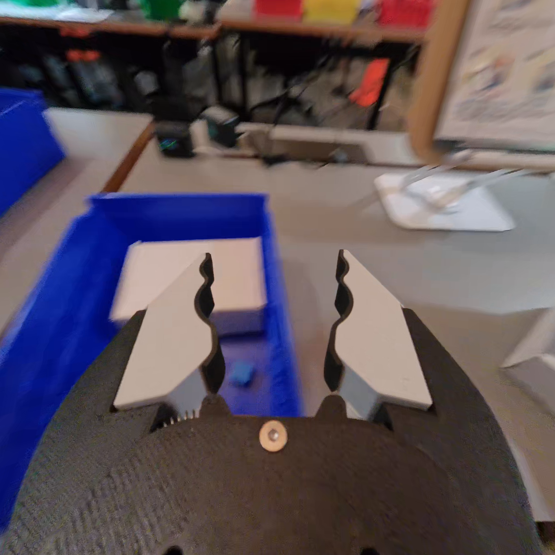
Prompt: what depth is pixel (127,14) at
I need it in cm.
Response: 130.1 centimeters.

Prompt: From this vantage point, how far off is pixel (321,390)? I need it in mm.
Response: 262 millimeters.

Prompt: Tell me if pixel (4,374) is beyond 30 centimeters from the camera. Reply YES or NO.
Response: NO.

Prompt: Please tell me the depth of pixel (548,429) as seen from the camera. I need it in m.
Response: 0.252 meters.

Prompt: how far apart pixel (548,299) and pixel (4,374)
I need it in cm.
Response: 63.3 centimeters.

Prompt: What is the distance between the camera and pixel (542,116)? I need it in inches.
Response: 11.3 inches.

